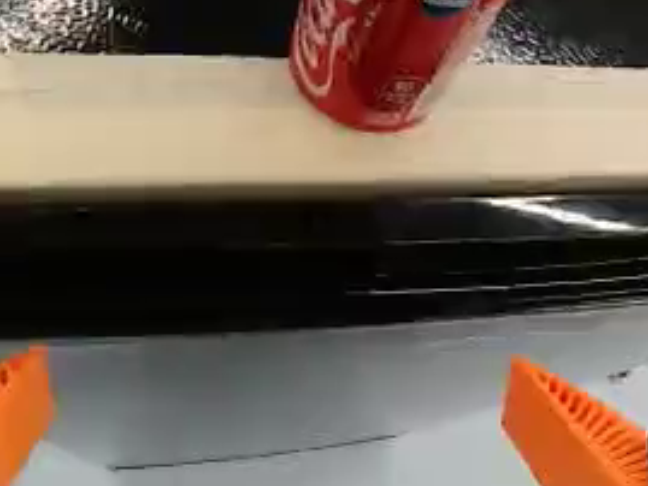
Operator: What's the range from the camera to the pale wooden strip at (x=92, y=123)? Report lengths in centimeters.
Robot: Approximately 18.0 centimeters
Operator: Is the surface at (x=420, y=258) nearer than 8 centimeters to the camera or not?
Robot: No
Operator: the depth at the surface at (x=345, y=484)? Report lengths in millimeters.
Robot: Approximately 919 millimeters
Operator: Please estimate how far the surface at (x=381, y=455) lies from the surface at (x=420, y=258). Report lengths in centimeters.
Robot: Approximately 84.0 centimeters
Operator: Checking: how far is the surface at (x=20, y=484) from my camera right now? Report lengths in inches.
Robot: Approximately 30.5 inches
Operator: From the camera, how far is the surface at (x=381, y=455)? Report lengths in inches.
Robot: Approximately 37.8 inches
